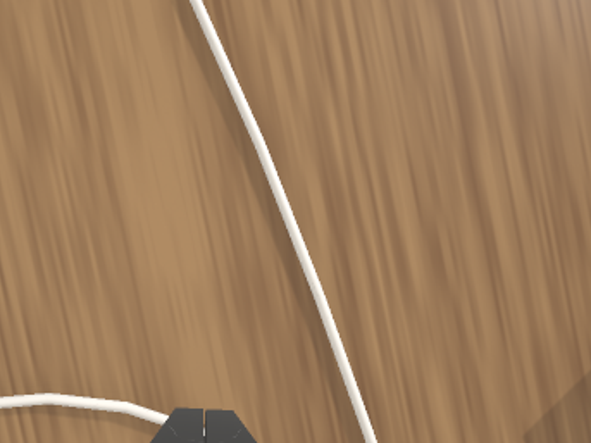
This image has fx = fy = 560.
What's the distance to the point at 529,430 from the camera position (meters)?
0.201 m
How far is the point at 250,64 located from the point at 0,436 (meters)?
0.146 m
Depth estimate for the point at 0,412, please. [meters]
0.163 m
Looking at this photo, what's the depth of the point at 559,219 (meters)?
0.208 m
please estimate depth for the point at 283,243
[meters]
0.187 m
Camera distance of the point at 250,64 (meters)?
0.188 m
